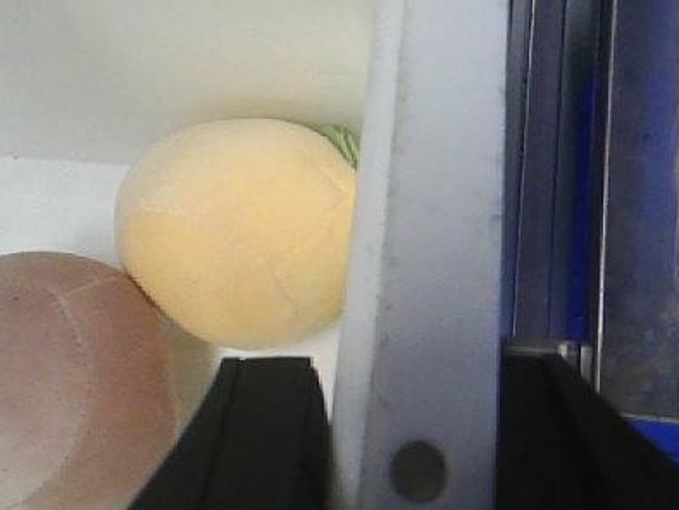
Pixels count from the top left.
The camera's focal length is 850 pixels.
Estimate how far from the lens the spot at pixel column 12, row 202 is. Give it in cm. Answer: 35.8 cm from the camera.
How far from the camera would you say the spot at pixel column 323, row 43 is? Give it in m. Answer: Depth: 0.250 m.
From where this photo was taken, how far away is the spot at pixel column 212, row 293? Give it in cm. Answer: Around 27.1 cm.
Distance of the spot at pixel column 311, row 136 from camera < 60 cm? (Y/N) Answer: Y
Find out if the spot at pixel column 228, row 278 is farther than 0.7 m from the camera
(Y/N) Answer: N
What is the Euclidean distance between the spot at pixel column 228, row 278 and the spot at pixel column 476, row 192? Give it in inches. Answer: Roughly 7.1 in in a straight line.
